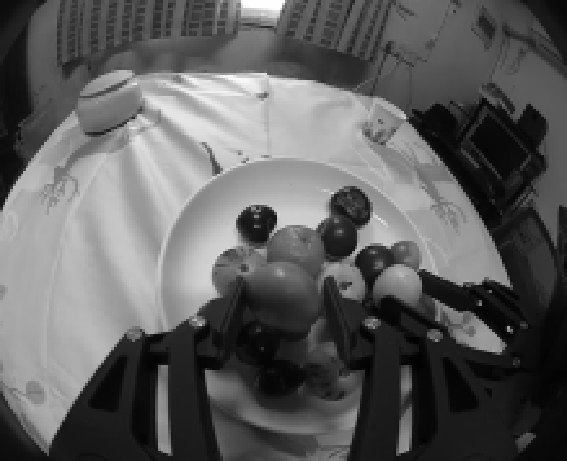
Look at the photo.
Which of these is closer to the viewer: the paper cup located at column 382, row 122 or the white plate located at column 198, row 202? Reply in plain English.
The white plate is nearer.
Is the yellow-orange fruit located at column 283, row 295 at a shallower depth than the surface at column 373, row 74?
Yes.
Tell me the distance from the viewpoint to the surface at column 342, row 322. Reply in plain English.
It's 3.1 inches away.
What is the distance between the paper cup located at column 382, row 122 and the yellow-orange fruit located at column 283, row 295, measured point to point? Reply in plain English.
My estimate is 14.0 inches.
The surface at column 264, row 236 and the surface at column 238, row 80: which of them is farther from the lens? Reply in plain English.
The surface at column 238, row 80 sits farther back.
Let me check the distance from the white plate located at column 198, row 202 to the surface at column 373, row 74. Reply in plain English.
Straight line: 44.9 inches.
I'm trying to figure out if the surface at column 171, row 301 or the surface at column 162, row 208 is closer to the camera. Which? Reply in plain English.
The nearer one is the surface at column 171, row 301.
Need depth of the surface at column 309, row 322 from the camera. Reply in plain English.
About 4.1 inches from the camera.
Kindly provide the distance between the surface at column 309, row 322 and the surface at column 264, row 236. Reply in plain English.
Around 3.5 inches, point to point.
